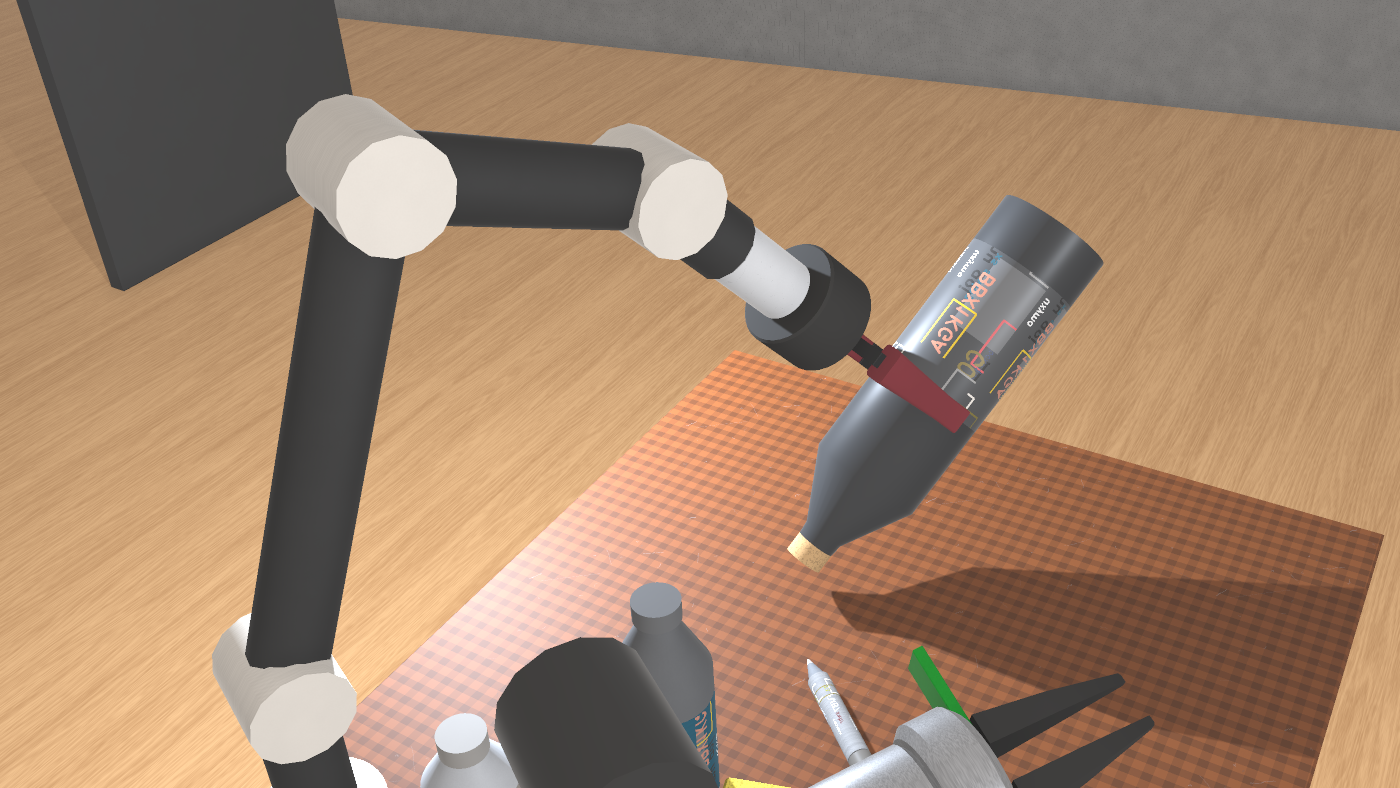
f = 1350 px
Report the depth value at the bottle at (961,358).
38.1in
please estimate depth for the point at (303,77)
127.3in
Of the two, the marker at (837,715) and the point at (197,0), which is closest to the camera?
the marker at (837,715)
